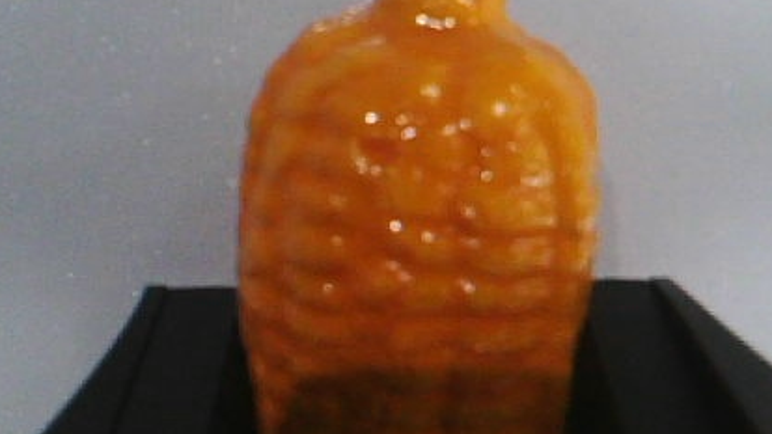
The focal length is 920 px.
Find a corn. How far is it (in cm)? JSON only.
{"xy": [420, 202], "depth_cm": 8.9}
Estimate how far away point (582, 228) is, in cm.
9.6
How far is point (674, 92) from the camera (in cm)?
13.6
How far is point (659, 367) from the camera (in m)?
0.10
